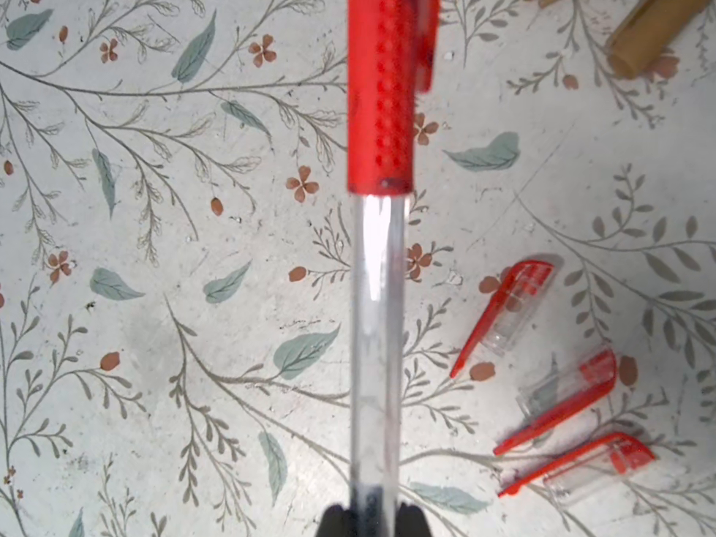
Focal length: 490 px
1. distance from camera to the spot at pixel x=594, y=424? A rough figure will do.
17 centimetres.
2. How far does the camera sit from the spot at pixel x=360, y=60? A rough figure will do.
6 centimetres.
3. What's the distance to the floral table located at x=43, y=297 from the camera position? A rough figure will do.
25 centimetres.
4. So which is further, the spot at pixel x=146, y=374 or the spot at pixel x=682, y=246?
The spot at pixel x=146, y=374.
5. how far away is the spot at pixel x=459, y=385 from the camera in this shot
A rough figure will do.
18 centimetres.
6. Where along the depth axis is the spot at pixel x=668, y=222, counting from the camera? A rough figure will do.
17 centimetres.
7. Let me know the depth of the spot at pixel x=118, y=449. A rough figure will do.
23 centimetres.
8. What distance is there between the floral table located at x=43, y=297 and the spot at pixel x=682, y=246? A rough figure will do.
28 centimetres.
